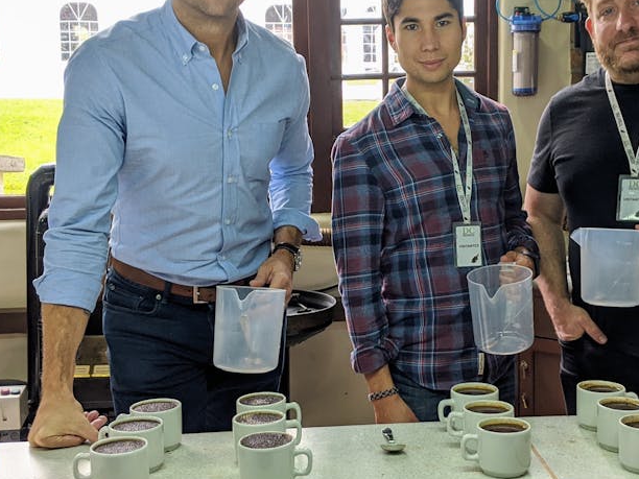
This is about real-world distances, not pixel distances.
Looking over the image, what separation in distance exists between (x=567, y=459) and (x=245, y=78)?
113 centimetres

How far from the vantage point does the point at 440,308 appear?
2.13m

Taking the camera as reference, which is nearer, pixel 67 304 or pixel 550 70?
pixel 67 304

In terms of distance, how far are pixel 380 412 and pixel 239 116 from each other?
2.50 feet

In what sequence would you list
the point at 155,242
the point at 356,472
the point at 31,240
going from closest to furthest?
the point at 356,472, the point at 155,242, the point at 31,240

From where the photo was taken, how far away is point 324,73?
163 inches

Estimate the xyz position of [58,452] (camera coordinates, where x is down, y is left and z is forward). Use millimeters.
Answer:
(396, 482, 1769)

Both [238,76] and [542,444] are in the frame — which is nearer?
[542,444]

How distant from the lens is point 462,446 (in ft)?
5.40

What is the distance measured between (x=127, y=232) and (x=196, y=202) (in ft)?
0.59

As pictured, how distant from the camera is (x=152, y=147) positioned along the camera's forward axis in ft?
6.72

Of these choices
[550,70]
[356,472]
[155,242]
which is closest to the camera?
[356,472]

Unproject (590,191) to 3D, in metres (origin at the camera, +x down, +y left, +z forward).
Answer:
(-0.12, -0.67, 2.22)

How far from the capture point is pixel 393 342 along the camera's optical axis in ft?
7.12

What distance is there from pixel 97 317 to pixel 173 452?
1.92 metres

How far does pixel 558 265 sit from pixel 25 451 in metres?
1.33

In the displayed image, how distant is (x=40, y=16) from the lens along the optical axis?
14.5ft

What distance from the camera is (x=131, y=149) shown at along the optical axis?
6.73 feet

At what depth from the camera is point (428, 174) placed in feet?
7.10

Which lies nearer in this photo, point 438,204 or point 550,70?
point 438,204

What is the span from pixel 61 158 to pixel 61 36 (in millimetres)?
2733

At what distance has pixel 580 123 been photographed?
2.28m

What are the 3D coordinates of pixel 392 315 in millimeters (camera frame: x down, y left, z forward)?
(181, -174, 2187)
